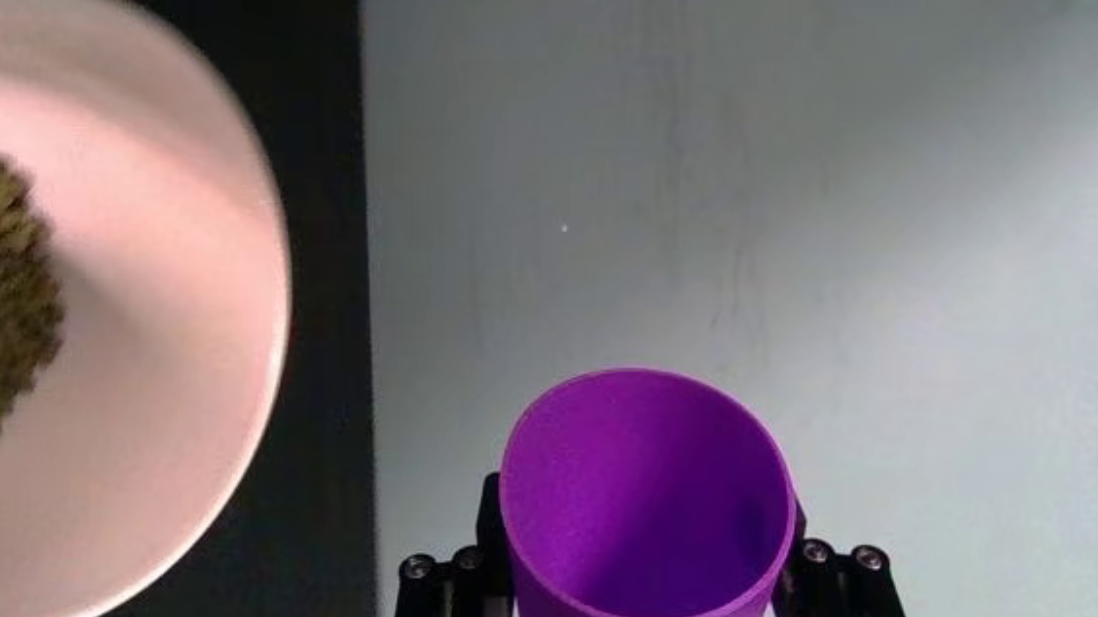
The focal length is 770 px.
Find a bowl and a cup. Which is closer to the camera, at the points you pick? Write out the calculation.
Bowl: at (176, 335), depth ≈ 22.2 cm
Cup: at (645, 508), depth ≈ 16.4 cm
Comparison: 16.4 < 22.2
Closer: cup
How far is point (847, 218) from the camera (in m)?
0.665
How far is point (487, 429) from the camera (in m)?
0.728
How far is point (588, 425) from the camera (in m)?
0.159
